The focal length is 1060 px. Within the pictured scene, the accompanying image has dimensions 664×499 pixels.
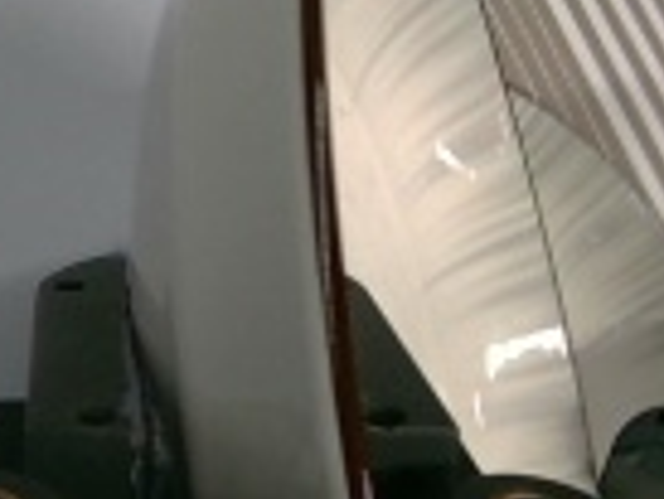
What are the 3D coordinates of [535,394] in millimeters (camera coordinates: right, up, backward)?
(38, -29, -219)

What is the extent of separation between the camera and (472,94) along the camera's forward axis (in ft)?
0.659

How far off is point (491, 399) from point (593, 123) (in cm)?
17.6

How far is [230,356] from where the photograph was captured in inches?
3.16

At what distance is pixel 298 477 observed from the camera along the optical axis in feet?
0.250

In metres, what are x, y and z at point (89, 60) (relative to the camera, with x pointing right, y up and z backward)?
(-0.052, 0.040, -0.220)

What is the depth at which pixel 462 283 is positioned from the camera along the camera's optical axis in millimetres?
209

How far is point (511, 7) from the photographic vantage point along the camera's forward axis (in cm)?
36.0

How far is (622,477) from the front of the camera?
9.05 inches

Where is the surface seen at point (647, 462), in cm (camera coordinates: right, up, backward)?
(6.1, -4.3, -22.9)

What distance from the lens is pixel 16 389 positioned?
17.9 cm

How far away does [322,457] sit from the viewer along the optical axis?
2.99 inches

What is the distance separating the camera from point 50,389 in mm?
88

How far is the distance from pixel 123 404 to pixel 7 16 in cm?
14.4

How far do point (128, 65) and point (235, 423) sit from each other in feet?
0.534

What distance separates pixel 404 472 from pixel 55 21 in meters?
0.161
